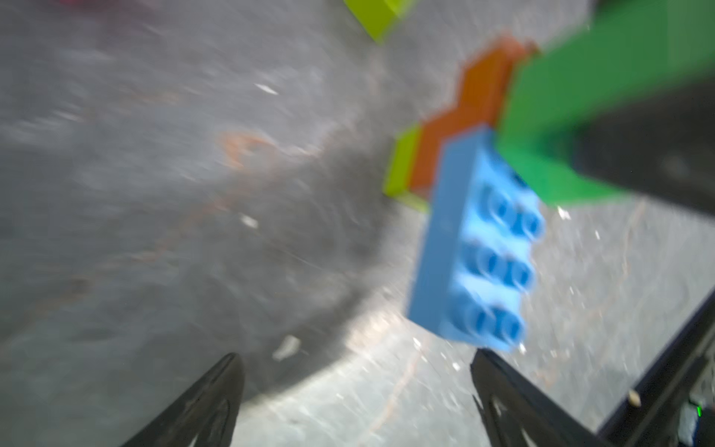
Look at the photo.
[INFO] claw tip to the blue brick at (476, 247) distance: 6.0 cm
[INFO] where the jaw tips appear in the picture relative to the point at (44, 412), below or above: above
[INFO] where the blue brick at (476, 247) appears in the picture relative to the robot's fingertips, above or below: above
